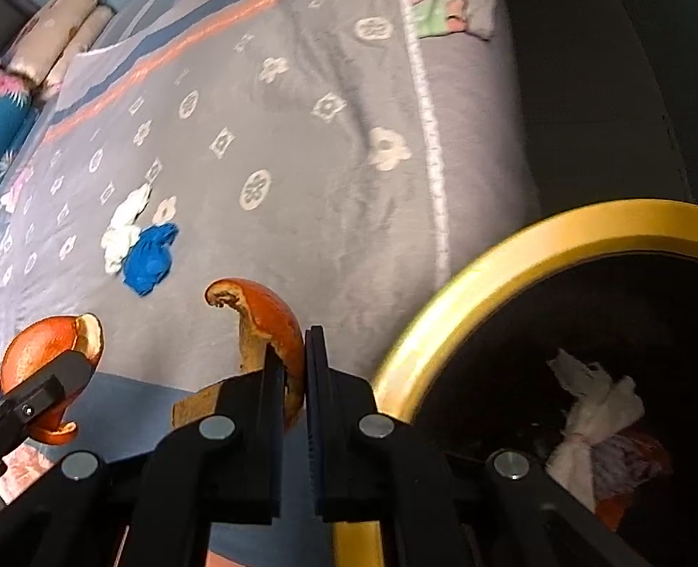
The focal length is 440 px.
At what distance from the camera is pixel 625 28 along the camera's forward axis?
827 mm

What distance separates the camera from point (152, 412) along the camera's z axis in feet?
1.251

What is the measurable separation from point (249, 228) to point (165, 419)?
0.677 feet

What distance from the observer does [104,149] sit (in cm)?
72.1

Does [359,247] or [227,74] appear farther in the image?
[227,74]

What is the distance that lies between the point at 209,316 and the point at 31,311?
47.0 centimetres

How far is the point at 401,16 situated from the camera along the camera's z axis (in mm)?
432

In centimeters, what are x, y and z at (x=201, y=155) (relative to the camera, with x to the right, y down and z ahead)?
(-19.3, -16.7, 53.9)

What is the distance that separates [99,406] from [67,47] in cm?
181.7

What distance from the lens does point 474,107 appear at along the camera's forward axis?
389 mm

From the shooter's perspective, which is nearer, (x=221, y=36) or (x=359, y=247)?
(x=359, y=247)

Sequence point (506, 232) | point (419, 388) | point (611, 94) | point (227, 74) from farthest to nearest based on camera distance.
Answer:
point (611, 94)
point (227, 74)
point (506, 232)
point (419, 388)

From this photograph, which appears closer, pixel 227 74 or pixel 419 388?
pixel 419 388

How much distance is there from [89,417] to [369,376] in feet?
1.130

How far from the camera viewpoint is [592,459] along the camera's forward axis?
0.291 m

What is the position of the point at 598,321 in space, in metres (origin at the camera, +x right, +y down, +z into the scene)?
(0.164, 0.029, 0.255)

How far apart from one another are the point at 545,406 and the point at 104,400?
44.0 cm

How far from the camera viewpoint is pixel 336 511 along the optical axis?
0.071 meters

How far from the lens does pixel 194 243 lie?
0.469m

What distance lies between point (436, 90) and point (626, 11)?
3.175ft

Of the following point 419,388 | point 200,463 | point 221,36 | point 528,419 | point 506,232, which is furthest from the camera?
point 221,36

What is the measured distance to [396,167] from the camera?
354mm

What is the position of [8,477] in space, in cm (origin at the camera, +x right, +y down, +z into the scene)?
(-45.2, 29.3, 43.1)
